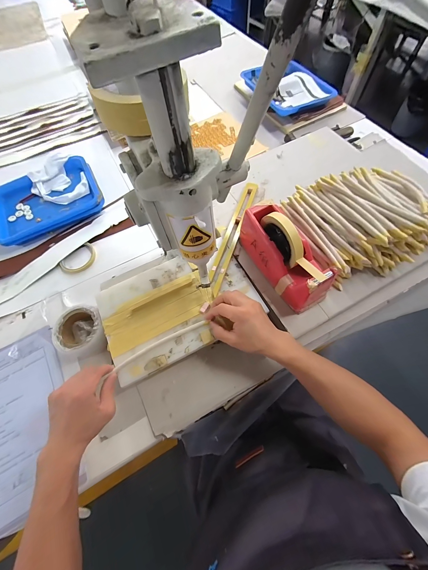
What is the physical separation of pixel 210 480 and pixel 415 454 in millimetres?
388

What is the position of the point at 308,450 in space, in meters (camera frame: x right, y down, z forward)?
(0.188, 0.332, 0.458)

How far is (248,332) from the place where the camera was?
0.369 metres

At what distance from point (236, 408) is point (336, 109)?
0.940 m

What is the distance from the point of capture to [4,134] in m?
0.796

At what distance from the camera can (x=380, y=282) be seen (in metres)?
0.439

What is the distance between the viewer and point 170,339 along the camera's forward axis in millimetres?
424

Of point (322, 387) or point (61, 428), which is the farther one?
point (322, 387)

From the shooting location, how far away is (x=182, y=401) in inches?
17.10

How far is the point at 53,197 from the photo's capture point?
624 millimetres

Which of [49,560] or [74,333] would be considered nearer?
[49,560]

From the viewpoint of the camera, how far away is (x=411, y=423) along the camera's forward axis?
1.131 feet

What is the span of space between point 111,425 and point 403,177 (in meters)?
0.761

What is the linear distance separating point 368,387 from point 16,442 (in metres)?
0.623

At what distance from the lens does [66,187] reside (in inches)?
25.96

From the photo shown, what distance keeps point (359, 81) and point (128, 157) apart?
1.997 metres

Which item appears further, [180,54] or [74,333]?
[74,333]

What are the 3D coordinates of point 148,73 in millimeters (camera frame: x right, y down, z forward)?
(-41, -133, 143)

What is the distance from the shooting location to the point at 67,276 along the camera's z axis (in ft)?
1.848

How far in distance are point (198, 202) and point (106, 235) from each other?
0.448 meters

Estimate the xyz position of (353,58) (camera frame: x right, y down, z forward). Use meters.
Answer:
(0.922, -1.500, 1.513)

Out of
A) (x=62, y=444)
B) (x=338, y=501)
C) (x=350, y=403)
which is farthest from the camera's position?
(x=350, y=403)

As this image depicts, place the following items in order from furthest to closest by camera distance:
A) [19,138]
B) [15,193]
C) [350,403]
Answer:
[19,138] → [15,193] → [350,403]
